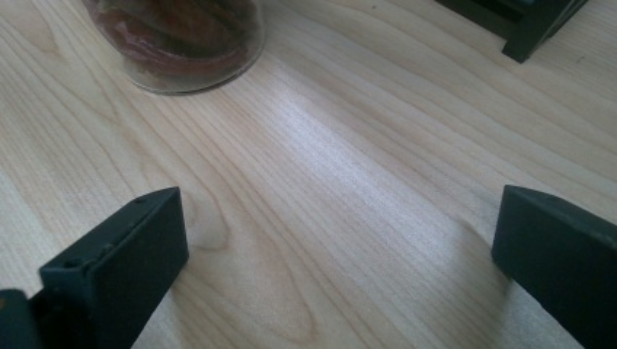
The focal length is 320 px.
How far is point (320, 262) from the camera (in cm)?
9.5
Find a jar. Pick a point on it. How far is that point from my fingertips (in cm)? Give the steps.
Where the fingertips would meet: pixel (333, 192), depth: about 11.2 cm
Jar: pixel (186, 42), depth: about 11.0 cm
Ahead = object depth - fingertip depth = 11.0 - 11.2 = -0.2 cm
Right of the fingertips: about -5.1 cm
Down from the fingertips: about -5.2 cm
Total distance = sqrt(ahead^2 + right^2 + down^2) = sqrt((-0.2)^2 + (-5.1)^2 + (-5.2)^2) = 7.3 cm
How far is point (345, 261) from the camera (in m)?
0.095
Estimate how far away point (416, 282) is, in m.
0.092
